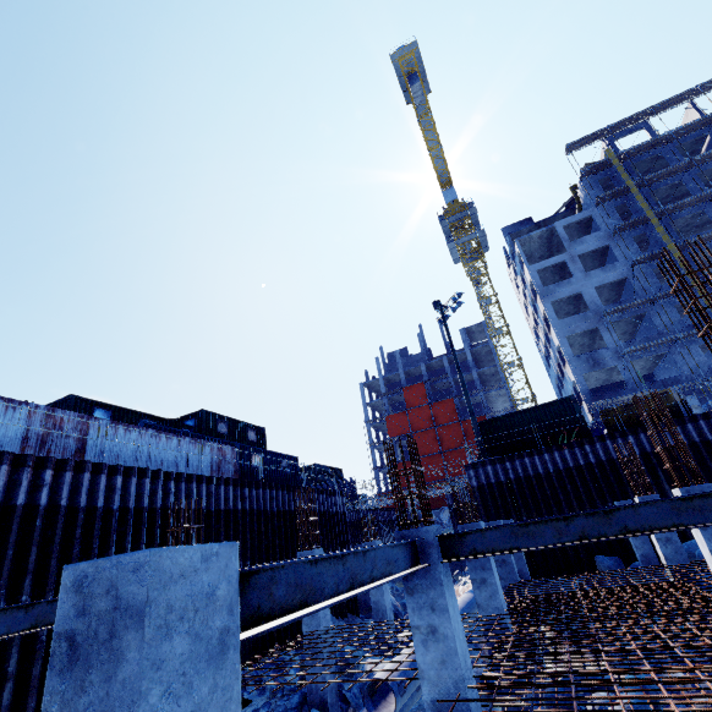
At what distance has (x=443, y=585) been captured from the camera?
18.5ft

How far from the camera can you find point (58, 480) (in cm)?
1035

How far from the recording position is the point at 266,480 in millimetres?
22250

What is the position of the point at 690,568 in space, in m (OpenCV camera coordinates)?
(9.25, 5.88, 11.00)

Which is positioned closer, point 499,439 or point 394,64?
point 499,439

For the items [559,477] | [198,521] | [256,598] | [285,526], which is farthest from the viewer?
[559,477]

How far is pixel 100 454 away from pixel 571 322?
1540 inches

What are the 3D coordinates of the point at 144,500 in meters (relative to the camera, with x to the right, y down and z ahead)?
(-6.71, 4.61, 12.34)

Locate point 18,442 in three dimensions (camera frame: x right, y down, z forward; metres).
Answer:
(-10.33, 2.65, 11.83)

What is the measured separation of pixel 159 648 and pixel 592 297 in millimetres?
43935

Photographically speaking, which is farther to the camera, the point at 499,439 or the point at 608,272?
the point at 608,272

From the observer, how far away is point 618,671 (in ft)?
16.3

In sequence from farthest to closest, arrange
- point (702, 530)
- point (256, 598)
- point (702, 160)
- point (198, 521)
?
1. point (702, 160)
2. point (198, 521)
3. point (702, 530)
4. point (256, 598)

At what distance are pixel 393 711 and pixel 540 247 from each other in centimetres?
4711

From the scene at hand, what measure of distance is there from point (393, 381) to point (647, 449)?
2171 inches

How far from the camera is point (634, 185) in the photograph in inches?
1487

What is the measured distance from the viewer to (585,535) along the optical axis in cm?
540

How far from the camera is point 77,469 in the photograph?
10906 mm

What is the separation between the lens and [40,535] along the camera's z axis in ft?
31.5

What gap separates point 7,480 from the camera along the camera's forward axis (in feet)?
30.8

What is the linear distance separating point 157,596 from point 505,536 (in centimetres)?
532

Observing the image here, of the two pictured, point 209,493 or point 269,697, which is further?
point 209,493

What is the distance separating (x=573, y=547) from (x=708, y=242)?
32640 millimetres
